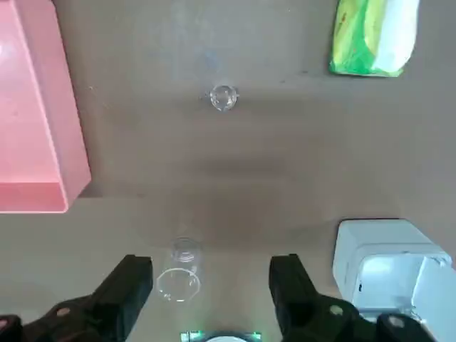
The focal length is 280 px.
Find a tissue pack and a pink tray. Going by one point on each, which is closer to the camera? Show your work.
Tissue pack: pixel (373, 35), depth: about 36.4 cm
Pink tray: pixel (32, 107), depth: about 47.1 cm
Compare the depths: 36.4 < 47.1
Closer to the camera: tissue pack
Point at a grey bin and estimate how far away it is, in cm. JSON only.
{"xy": [384, 264], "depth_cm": 52.7}
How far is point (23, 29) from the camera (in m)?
0.339
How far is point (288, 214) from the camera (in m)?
0.547
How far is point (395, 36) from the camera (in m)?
0.355
